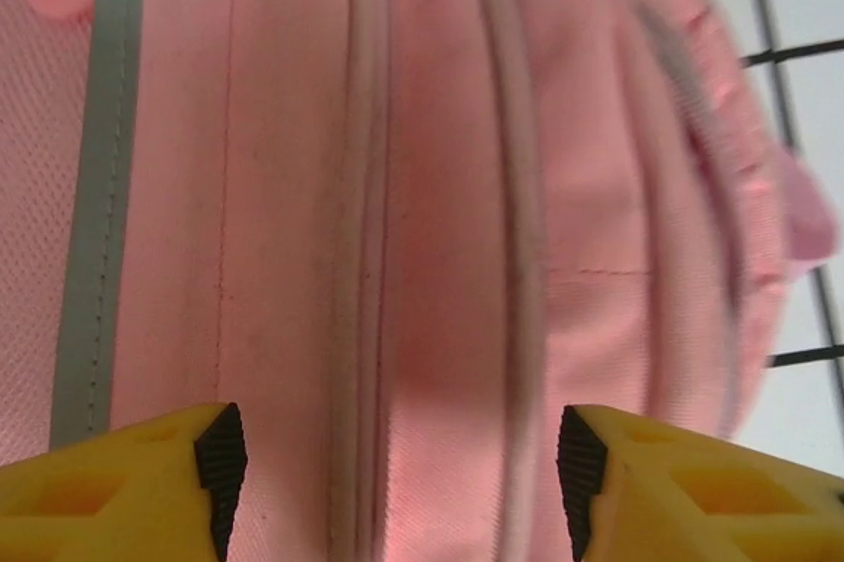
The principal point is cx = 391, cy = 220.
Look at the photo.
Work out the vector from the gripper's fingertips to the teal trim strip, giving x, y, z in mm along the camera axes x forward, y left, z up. (24, 56, 75)
